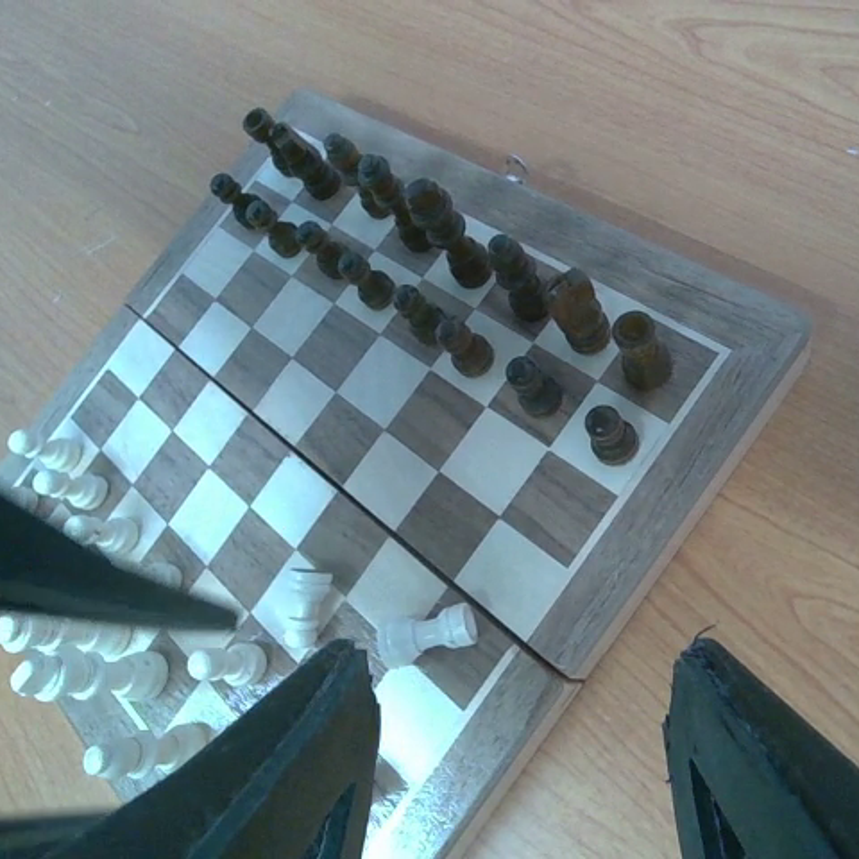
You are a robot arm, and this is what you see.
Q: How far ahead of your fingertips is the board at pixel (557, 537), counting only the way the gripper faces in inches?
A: 5.0 inches.
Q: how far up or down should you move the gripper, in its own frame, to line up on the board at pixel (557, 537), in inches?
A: Down: 2.5 inches.
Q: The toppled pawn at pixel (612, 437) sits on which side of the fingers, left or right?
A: Right.
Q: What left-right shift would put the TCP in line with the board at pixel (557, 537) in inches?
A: Right: 0.5 inches.
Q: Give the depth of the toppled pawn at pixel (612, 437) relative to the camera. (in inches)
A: 8.7 inches.
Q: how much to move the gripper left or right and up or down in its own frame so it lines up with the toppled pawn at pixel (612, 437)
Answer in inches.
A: Right: 1.1 inches / down: 1.0 inches.
